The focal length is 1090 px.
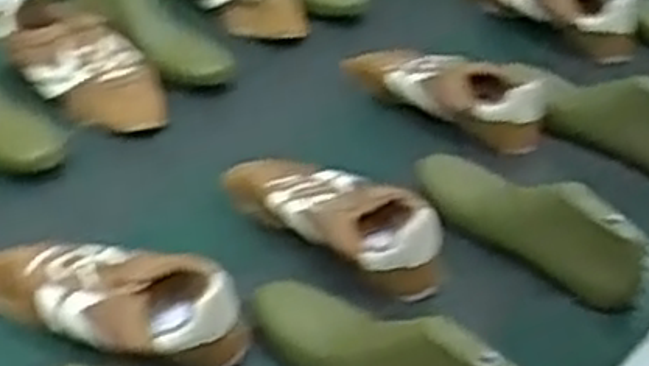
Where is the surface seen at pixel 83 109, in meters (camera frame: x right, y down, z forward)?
(-0.266, -0.081, 1.200)

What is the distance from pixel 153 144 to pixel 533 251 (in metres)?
0.427

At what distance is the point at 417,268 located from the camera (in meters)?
1.007

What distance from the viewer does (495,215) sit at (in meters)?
1.071

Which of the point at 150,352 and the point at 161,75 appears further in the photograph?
the point at 161,75

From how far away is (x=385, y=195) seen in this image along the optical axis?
3.405 feet

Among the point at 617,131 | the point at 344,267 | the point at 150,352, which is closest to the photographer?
the point at 150,352

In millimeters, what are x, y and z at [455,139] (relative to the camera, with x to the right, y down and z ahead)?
(151, -50, 1267)

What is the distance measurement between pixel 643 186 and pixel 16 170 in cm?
66.5

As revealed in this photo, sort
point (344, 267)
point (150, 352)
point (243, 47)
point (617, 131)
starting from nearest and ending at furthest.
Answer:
point (150, 352) < point (344, 267) < point (617, 131) < point (243, 47)

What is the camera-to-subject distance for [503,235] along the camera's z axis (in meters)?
1.076

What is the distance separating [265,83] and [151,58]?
15.4cm

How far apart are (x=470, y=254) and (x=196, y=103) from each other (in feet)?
1.183

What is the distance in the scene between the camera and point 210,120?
1234 millimetres

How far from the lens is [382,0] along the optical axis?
1.553 m

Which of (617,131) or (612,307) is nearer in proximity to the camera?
(612,307)

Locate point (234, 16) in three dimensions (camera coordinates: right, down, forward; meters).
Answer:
(-0.117, -0.215, 1.414)

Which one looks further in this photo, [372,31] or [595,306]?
[372,31]

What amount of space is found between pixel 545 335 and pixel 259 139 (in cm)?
38.4

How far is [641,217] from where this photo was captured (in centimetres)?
119.5

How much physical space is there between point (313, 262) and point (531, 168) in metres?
0.313

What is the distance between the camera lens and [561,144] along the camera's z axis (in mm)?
1220

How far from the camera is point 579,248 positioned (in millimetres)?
1025
